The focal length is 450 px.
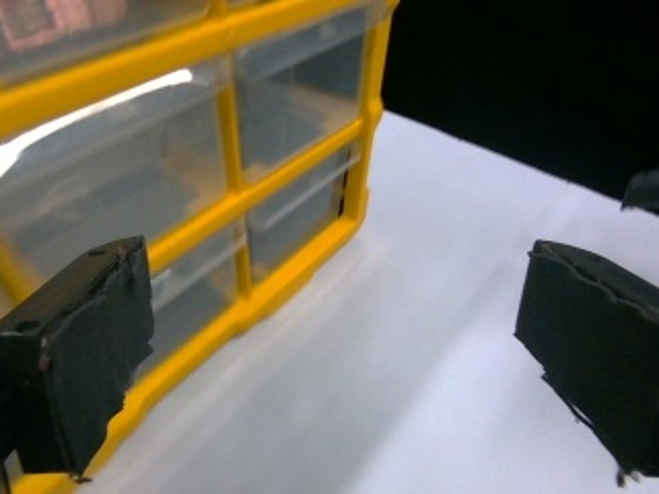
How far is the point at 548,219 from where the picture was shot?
1.489ft

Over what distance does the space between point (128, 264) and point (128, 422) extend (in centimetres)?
21.5

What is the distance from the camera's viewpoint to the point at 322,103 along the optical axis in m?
0.286

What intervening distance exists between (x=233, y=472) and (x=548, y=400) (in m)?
0.215

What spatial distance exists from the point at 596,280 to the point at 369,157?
0.281m

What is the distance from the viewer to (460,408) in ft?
1.001

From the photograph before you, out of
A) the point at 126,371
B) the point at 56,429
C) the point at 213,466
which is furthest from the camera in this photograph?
the point at 213,466

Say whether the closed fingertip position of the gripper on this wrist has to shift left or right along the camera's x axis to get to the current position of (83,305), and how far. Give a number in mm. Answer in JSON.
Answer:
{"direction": "left", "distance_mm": 40}

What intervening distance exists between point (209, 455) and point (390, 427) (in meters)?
0.115

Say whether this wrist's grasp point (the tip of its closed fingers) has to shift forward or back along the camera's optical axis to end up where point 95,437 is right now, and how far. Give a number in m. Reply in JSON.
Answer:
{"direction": "back", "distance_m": 0.042}

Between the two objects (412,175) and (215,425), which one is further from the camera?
(412,175)

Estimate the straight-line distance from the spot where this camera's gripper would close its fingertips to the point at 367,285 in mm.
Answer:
264

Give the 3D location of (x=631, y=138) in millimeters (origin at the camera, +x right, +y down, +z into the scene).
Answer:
(693, -250, 1081)

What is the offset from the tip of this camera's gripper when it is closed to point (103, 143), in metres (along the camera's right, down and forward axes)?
(-0.086, -0.047, 0.049)

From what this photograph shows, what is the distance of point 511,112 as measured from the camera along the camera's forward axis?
1178mm

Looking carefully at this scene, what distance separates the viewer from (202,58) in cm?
18.8

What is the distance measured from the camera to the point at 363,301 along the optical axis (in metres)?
0.362

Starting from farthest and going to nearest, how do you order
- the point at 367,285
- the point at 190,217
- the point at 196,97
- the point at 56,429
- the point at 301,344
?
the point at 367,285, the point at 301,344, the point at 190,217, the point at 196,97, the point at 56,429

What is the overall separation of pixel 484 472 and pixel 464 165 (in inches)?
12.91

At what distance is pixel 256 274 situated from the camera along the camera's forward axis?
1.059 feet

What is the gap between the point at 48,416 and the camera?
0.062 m

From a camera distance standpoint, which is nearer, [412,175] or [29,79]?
[29,79]

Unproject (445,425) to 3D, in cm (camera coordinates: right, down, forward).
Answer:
(7.5, 11.6, 29.7)

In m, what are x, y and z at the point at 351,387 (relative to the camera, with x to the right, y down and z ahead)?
(0.014, 0.097, 0.308)

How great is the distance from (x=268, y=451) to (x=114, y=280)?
228 millimetres

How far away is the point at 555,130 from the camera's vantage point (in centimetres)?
115.1

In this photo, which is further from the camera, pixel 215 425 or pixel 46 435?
pixel 215 425
